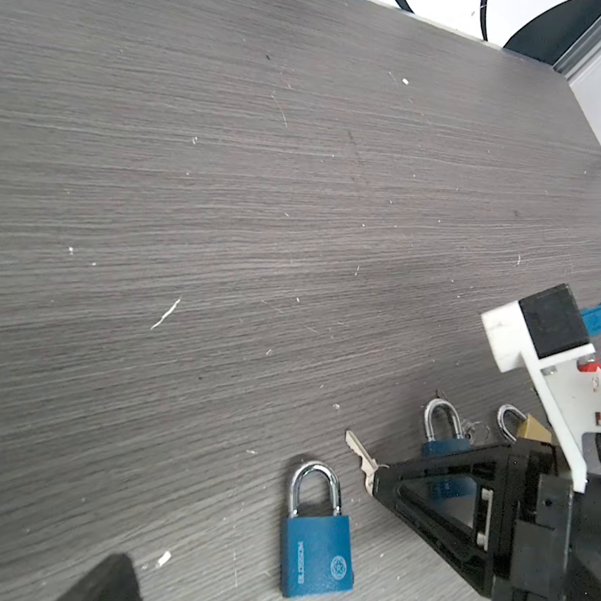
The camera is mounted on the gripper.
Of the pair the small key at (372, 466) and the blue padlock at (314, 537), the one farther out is the small key.
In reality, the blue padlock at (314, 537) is 3.6 centimetres wide.
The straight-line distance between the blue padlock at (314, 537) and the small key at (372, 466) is 6.0 centimetres.
